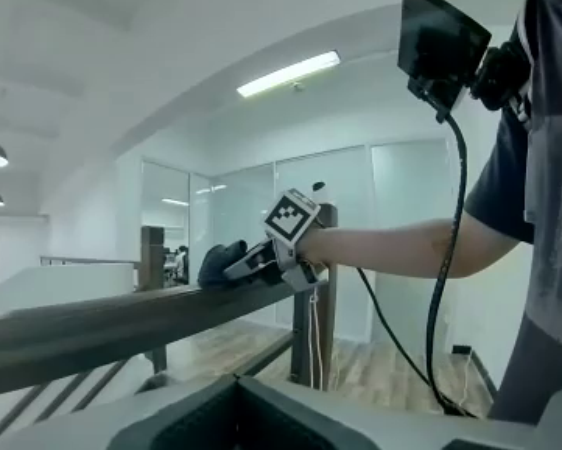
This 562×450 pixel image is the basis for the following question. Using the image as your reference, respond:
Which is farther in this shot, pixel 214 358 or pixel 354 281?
pixel 354 281

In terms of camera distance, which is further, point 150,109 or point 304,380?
point 150,109

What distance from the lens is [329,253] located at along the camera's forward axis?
371 millimetres

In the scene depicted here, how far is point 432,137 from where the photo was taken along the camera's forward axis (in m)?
2.491

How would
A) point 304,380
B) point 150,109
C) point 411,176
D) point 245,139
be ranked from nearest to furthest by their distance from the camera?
point 304,380 → point 150,109 → point 411,176 → point 245,139

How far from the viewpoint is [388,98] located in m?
2.713

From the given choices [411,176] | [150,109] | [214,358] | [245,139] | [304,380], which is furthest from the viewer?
[245,139]

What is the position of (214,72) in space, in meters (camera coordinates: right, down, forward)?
(-0.361, -0.929, 1.283)

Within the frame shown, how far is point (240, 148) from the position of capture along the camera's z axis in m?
3.600

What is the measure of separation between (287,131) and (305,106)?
41.9 cm

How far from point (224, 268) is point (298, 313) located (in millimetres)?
511

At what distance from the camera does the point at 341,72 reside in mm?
2941

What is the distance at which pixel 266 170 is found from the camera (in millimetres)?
3384

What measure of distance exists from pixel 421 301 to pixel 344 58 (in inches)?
100.77

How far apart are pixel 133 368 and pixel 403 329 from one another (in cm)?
276.2

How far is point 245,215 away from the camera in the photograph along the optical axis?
3.490 metres

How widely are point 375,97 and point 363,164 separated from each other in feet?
2.848

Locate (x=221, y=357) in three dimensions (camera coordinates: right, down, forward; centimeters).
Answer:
(-55.6, 131.2, 204.1)

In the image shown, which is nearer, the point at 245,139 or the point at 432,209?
the point at 432,209

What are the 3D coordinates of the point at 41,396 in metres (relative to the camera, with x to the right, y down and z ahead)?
(-1.470, 1.042, 0.746)

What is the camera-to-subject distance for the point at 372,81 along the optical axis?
278.5 cm

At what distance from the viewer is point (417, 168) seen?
255.4 centimetres

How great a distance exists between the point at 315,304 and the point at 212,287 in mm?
564
